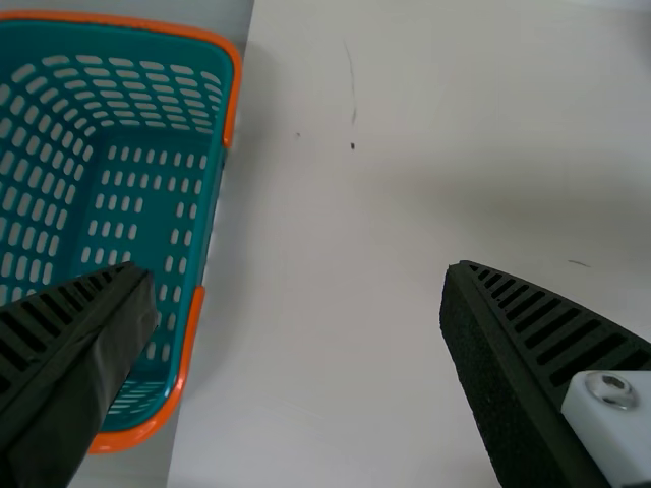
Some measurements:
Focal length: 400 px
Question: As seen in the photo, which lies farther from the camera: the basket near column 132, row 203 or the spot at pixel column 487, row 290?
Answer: It would be the basket near column 132, row 203.

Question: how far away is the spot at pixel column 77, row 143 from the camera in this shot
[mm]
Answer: Somewhere near 504 mm.

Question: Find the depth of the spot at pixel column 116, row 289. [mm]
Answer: Roughly 96 mm from the viewpoint.

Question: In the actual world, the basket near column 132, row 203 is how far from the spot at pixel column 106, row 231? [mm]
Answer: Roughly 49 mm.

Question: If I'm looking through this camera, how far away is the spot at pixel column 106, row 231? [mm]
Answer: Maybe 523 mm.

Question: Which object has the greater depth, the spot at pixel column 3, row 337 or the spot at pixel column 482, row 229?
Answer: The spot at pixel column 482, row 229 is deeper.

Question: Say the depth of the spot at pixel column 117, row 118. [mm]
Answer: Roughly 523 mm.

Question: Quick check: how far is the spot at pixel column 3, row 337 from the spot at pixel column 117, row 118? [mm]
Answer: The distance is about 525 mm.

